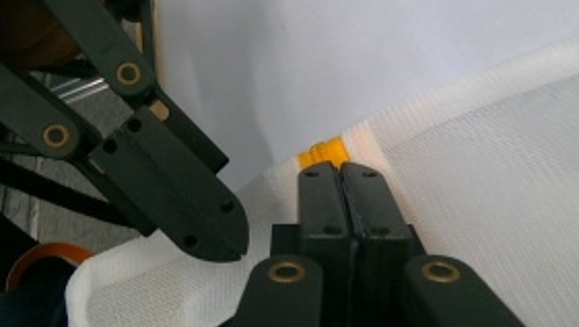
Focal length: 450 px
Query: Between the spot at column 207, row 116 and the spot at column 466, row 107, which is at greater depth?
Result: The spot at column 207, row 116.
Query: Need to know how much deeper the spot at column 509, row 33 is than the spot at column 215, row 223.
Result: Around 2.6 cm.
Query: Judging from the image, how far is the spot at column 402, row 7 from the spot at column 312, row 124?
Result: Around 5.0 cm.
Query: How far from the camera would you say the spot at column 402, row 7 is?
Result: Around 14.5 cm.
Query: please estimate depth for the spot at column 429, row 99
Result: Around 12.5 cm.
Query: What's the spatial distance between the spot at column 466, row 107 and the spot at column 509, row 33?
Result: Around 2.9 cm.
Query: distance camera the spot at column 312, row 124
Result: Around 13.4 cm.
